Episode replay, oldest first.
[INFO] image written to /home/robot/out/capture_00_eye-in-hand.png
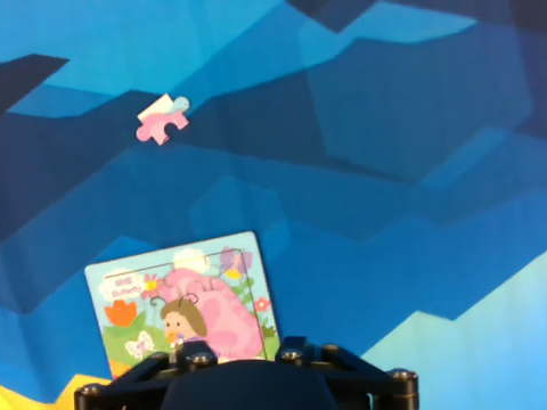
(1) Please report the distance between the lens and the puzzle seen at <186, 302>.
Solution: Looks like 0.443 m.
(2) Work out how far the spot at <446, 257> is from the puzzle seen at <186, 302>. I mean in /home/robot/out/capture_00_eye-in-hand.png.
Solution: Best guess: 0.225 m.
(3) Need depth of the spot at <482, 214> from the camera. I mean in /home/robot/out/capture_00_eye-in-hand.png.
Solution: Around 0.440 m.
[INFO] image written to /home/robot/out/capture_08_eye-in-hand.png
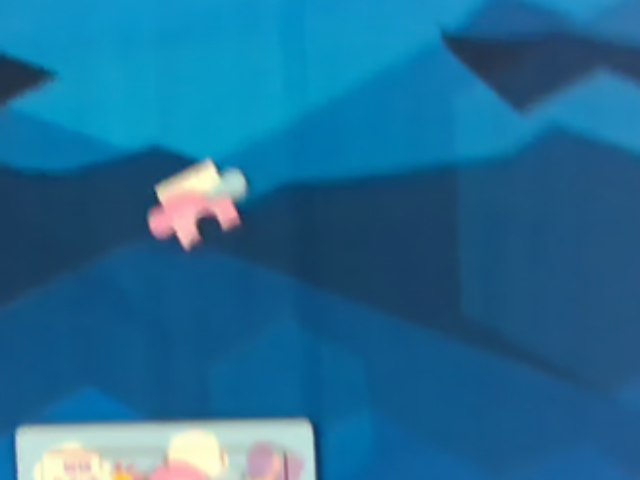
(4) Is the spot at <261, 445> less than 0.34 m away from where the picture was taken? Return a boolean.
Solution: false
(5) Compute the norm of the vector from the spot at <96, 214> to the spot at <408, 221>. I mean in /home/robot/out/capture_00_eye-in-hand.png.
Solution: Close to 0.266 m.
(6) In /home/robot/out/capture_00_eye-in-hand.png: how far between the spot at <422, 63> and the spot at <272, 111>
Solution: My estimate is 0.127 m.
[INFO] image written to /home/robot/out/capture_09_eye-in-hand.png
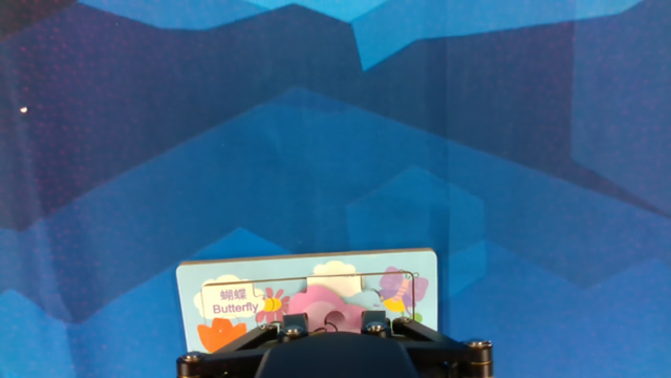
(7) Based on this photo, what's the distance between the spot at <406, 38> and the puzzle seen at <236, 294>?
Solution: Roughly 0.170 m.
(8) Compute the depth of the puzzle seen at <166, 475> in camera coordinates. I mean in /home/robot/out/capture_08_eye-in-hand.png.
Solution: The puzzle seen at <166, 475> sits about 0.431 m away.
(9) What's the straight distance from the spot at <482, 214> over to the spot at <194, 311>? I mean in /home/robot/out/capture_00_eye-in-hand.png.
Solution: I get 0.258 m.
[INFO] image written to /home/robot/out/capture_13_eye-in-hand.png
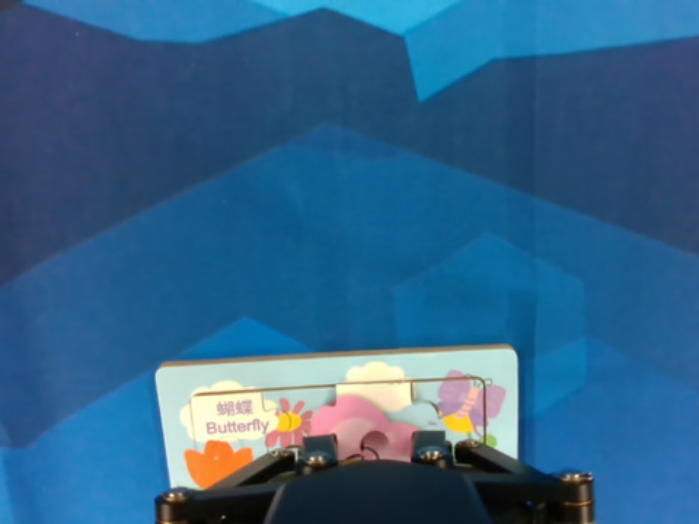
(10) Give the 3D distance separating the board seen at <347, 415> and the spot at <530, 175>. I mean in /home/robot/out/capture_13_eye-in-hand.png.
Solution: My estimate is 0.124 m.
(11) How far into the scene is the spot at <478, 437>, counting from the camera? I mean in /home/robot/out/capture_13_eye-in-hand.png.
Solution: The depth is 0.277 m.
